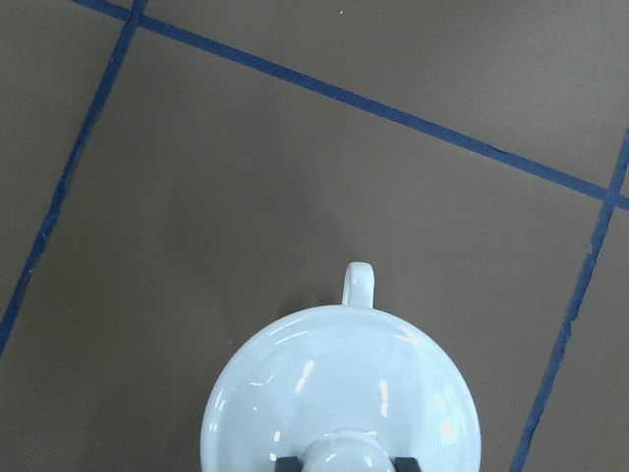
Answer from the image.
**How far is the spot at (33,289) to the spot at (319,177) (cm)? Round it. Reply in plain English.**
The distance separating the spot at (33,289) and the spot at (319,177) is roughly 23 centimeters.

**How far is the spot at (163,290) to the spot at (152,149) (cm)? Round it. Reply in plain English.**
The distance separating the spot at (163,290) and the spot at (152,149) is roughly 11 centimeters.

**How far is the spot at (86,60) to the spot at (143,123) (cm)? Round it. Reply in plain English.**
The distance separating the spot at (86,60) and the spot at (143,123) is roughly 7 centimeters.

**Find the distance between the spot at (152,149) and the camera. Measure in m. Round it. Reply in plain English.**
The z-distance from the camera to the spot at (152,149) is 0.35 meters.

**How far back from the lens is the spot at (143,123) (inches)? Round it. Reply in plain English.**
Seen from the camera, the spot at (143,123) lies at a depth of 14 inches.

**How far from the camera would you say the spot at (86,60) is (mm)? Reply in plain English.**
From the lens, the spot at (86,60) is about 352 millimeters away.

